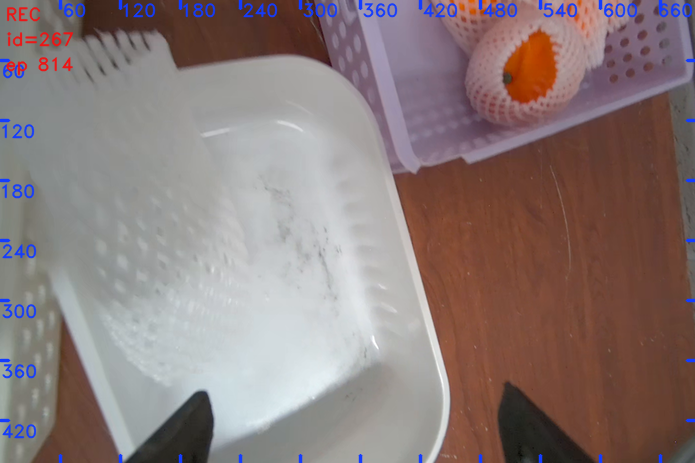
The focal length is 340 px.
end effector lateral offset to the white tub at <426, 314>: Right by 0.042 m
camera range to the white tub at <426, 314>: 0.207 m
